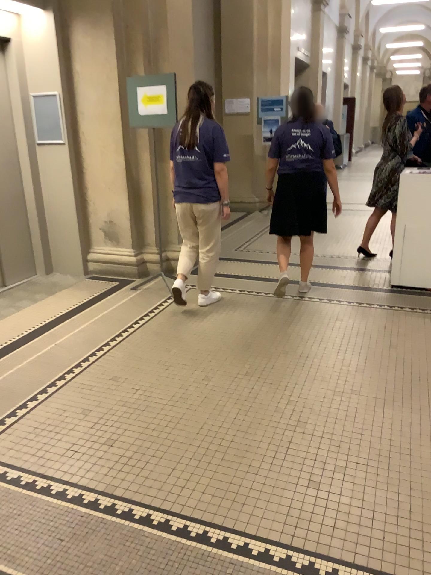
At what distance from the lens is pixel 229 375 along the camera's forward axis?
114 inches

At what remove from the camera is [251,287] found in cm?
441

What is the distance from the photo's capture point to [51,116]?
4.55m

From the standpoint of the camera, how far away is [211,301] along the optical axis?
4.06 meters

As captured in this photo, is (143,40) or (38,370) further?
(143,40)

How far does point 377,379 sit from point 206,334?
1220 millimetres

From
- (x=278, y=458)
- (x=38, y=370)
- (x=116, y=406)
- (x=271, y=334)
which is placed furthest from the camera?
(x=271, y=334)

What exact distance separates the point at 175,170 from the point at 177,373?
1.55m

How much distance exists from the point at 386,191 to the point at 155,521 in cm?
398

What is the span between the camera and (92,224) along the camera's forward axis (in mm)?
4844

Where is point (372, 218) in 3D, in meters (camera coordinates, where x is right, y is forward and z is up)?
(1.58, 4.80, 0.63)

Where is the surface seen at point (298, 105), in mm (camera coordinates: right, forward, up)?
(652, 3719, 1362)

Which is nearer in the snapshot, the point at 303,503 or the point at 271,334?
the point at 303,503

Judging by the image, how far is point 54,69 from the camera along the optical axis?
14.5ft

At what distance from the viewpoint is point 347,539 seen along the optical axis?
1.73 metres

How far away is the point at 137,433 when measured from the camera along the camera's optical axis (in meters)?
2.36

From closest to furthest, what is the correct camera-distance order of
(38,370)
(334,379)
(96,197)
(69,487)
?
(69,487)
(334,379)
(38,370)
(96,197)

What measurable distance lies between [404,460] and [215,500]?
2.83 ft

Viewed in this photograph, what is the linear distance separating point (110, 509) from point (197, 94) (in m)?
2.78

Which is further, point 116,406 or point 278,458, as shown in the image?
point 116,406

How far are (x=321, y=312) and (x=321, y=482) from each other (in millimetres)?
1954

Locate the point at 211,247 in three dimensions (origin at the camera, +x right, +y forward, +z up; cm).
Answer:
(-3, 381, 27)

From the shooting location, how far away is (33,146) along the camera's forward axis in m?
4.59
